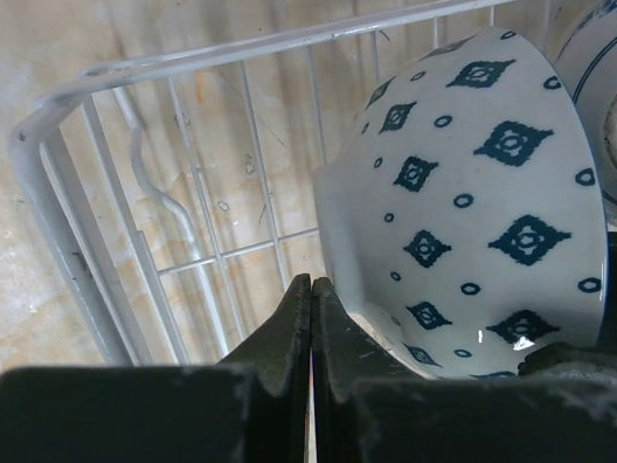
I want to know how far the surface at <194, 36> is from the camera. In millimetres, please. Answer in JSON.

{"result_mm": 198}

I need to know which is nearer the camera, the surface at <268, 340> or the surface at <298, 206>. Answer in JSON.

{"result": "surface at <268, 340>"}

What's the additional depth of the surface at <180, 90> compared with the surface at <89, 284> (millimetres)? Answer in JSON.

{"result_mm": 119}

